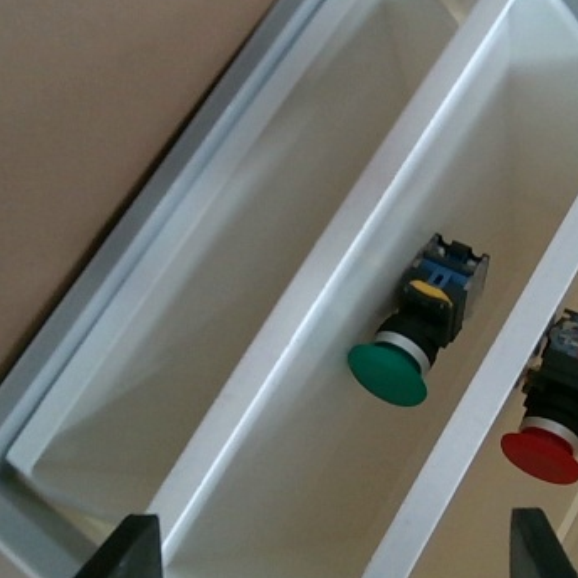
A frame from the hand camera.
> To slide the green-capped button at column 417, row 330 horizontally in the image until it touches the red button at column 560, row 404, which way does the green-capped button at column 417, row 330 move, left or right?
right
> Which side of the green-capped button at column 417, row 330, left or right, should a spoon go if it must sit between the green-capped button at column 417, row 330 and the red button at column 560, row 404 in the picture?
right
